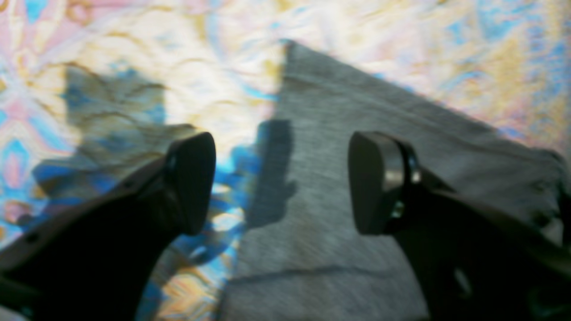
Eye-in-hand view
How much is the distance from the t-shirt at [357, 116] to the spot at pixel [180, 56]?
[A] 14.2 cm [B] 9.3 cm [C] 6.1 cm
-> A
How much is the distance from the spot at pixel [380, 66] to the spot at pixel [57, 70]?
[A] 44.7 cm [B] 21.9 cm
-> B
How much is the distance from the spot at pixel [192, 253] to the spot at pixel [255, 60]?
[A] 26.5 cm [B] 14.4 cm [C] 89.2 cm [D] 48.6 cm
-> B
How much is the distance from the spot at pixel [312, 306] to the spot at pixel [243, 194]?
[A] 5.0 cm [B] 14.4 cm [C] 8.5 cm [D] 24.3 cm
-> B
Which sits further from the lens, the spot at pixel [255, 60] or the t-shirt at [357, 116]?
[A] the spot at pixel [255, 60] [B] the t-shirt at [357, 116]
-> B
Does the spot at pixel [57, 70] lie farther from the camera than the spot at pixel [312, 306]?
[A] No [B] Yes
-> A
